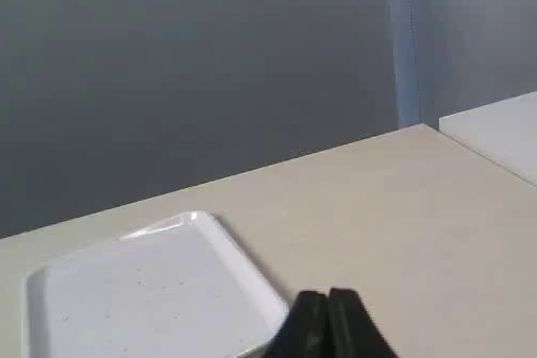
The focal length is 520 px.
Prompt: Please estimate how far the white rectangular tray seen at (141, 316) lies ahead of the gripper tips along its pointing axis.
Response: 28.8 cm

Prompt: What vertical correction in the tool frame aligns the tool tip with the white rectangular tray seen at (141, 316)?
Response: down: 19.2 cm

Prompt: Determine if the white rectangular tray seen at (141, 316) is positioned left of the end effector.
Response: yep

